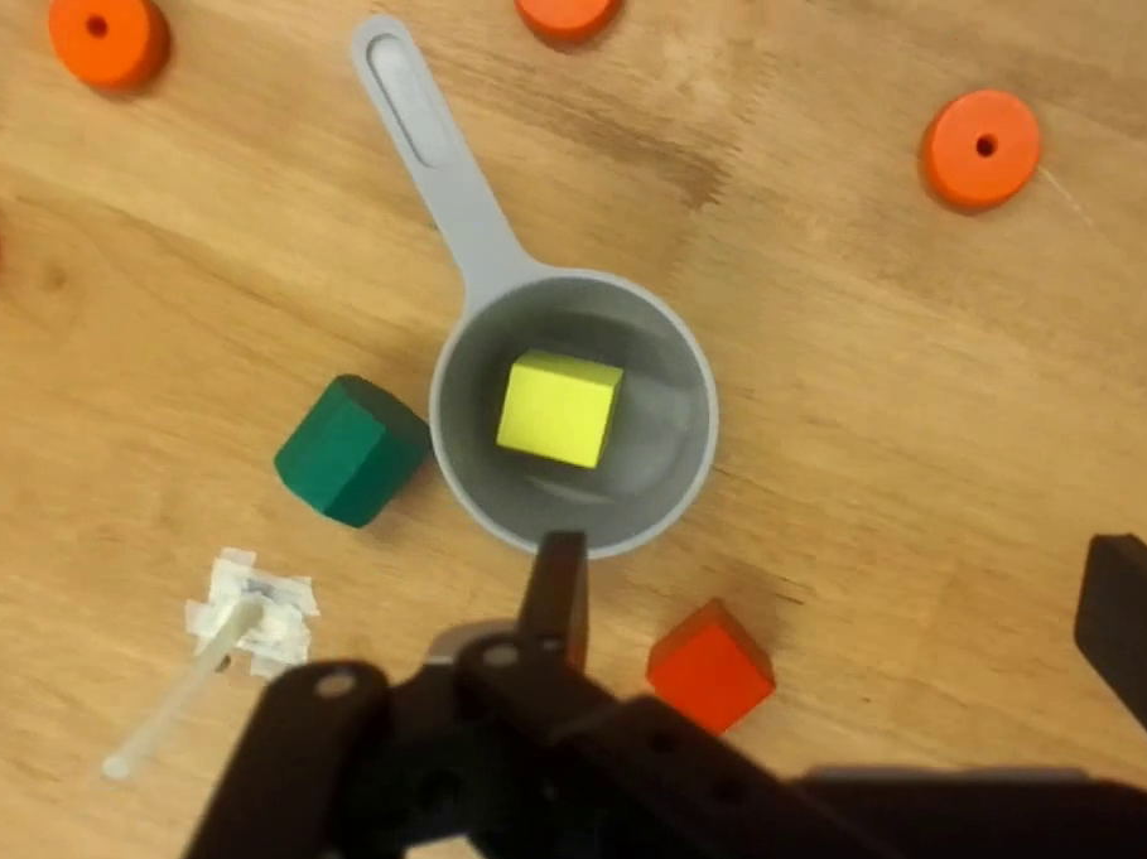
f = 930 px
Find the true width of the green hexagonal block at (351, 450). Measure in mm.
About 39 millimeters.
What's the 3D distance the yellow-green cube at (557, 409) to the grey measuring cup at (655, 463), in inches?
About 1.8 inches.
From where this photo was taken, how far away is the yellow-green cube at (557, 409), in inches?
About 11.8 inches.
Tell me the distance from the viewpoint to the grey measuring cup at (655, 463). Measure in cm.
About 32.8 centimeters.
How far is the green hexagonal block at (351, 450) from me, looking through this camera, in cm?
About 29.8 centimeters.
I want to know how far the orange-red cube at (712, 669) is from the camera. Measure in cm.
About 30.9 centimeters.
